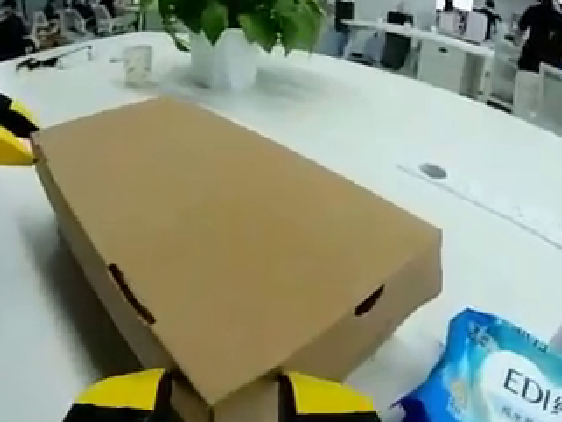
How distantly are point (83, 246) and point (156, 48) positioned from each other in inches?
46.54

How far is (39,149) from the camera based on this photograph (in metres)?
0.236

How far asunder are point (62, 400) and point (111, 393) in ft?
0.439

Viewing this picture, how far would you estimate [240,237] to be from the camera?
0.556 feet

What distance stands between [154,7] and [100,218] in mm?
587

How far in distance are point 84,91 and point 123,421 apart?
78.1 cm

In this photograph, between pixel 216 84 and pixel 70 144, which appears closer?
pixel 70 144

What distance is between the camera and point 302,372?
0.128m

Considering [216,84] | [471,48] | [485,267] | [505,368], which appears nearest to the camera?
[505,368]

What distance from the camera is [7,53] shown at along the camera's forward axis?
194.0 centimetres

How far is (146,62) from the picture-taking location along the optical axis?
71.1 cm

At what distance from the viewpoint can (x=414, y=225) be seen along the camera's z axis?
188 mm

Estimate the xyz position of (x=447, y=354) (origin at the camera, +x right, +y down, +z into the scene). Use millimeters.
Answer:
(100, 83, 190)

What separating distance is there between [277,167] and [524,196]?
1.355ft

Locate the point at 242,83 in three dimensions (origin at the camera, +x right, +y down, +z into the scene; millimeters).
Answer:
(-73, -259, 719)

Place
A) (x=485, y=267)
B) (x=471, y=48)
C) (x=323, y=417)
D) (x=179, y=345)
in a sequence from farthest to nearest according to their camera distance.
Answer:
(x=471, y=48)
(x=485, y=267)
(x=179, y=345)
(x=323, y=417)

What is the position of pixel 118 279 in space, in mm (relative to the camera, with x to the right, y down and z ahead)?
(-66, 29, 141)

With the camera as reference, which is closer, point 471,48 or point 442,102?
point 442,102

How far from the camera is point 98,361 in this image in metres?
0.199

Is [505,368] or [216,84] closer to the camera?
[505,368]

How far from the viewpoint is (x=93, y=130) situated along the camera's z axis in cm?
26.2

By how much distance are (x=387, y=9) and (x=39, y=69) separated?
207.10 inches

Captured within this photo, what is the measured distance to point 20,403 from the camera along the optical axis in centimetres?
15.9
